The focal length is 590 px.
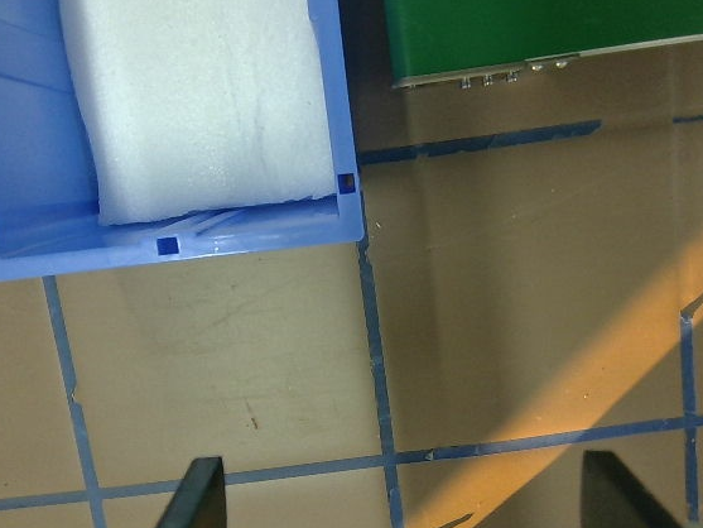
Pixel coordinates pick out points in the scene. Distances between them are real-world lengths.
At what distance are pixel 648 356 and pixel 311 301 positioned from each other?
0.860 ft

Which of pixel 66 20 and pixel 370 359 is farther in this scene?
pixel 370 359

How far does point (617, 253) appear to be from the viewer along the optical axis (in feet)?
1.43

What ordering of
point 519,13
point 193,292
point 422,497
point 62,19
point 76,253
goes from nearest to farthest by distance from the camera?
1. point 76,253
2. point 519,13
3. point 62,19
4. point 193,292
5. point 422,497

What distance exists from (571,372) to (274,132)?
286 millimetres

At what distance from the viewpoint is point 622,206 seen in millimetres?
430

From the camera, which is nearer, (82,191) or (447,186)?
(82,191)

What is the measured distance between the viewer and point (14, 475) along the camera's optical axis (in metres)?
0.46

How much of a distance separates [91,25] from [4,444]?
1.056ft

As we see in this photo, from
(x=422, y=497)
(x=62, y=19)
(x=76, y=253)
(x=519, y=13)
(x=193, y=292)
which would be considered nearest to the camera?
(x=76, y=253)

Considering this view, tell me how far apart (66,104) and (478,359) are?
0.34 m

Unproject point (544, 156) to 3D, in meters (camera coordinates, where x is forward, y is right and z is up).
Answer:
(0.423, 0.140, 0.078)

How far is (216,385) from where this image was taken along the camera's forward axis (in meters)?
0.45

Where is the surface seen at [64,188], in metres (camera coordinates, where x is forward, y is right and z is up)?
(0.364, -0.178, 0.047)

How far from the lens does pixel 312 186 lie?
394 mm

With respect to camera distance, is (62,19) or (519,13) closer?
(519,13)

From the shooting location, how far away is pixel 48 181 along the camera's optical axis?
13.65 inches

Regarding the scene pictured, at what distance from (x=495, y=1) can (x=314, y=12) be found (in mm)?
123

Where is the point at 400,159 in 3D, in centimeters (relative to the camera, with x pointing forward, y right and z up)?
(42.3, 3.6, 7.5)

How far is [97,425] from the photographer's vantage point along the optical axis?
45.5cm

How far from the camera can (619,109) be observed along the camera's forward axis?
41.8 cm

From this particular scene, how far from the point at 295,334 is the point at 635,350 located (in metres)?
0.26

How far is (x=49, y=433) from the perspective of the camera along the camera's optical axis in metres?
0.46
